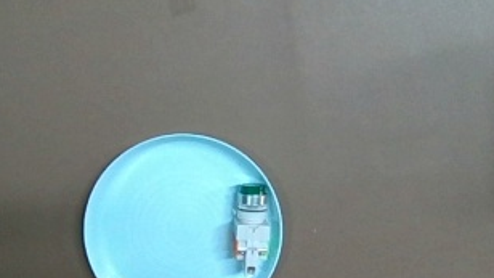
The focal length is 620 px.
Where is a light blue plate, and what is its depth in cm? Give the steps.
Position in the image: (161, 245)
Edges: (82, 230), (283, 230)
Apparent size = 283 - 82 = 201 px
Actual size: about 18.7 cm
Depth = focal length * actual size / apparent size = 620 * 18.7 / 201 = 57.7 cm
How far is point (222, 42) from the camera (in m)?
0.570
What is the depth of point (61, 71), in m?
0.570
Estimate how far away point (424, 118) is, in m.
0.584
